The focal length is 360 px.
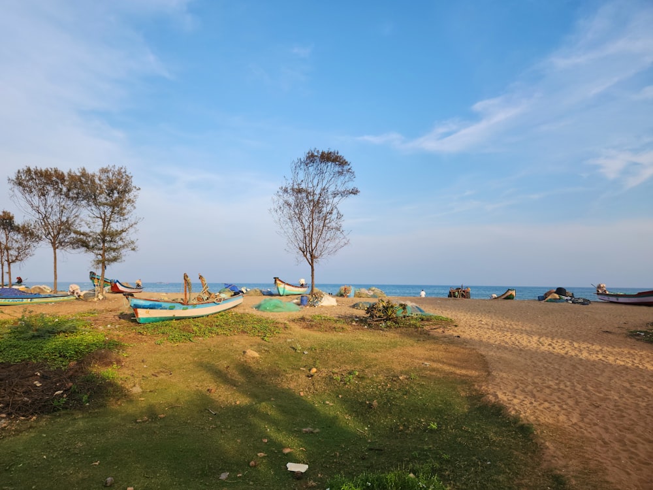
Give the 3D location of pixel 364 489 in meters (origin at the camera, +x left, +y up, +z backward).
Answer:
(-0.43, -2.80, -4.08)

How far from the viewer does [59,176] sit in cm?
2909

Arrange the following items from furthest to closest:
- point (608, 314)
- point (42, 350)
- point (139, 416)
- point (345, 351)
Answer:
point (608, 314)
point (345, 351)
point (42, 350)
point (139, 416)

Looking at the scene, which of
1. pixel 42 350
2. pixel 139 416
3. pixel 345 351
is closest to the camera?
pixel 139 416

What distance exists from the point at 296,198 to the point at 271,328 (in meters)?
16.6

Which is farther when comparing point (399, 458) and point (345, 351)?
point (345, 351)

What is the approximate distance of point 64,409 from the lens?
672 centimetres

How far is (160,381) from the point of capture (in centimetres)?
848

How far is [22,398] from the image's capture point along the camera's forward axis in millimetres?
6688

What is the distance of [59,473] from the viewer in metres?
4.71

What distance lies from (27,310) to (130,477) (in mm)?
19196

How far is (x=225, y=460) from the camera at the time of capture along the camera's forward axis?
209 inches

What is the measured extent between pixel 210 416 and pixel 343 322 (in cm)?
1094

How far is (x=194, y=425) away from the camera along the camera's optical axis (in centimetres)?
645

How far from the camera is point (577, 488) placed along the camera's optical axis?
4.54 m

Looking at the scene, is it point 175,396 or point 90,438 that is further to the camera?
point 175,396

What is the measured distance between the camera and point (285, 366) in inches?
401

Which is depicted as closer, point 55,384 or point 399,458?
point 399,458

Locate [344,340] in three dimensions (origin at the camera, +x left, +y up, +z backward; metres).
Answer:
(-0.67, -3.57, -13.41)

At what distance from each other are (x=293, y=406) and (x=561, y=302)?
31.2m

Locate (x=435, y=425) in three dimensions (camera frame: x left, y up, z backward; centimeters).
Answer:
(-201, -332, -657)

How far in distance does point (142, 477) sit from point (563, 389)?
873 cm

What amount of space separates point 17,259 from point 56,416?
4109cm
